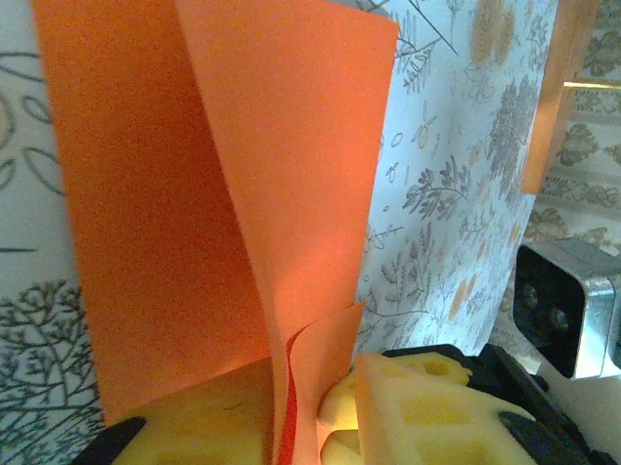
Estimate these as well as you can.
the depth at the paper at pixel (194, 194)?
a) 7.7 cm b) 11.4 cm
a
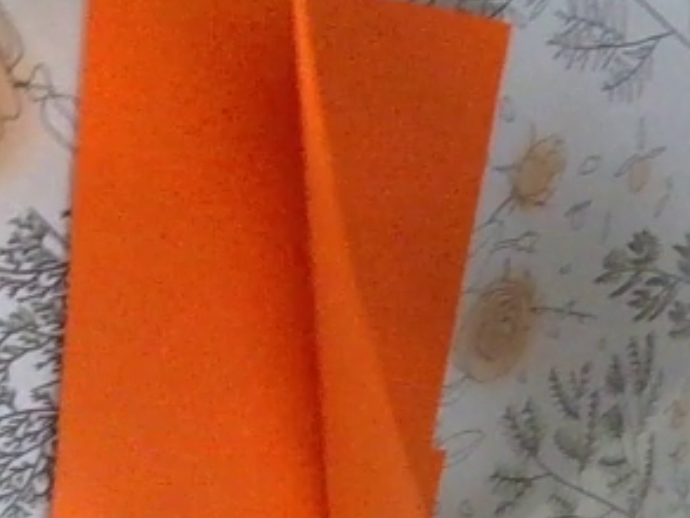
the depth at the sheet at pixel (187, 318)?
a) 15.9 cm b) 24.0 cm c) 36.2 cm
a
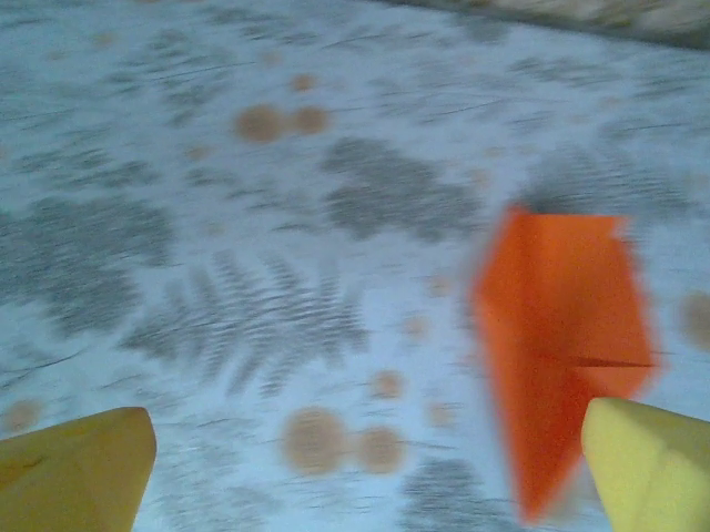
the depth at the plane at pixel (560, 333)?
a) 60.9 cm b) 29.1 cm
b
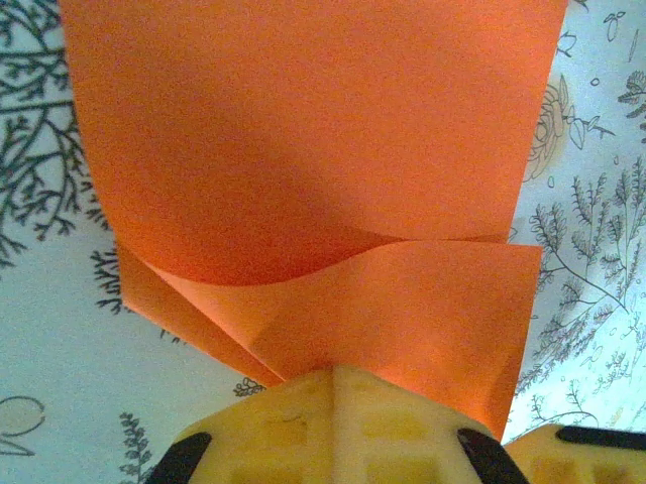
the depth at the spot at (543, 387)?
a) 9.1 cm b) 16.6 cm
b
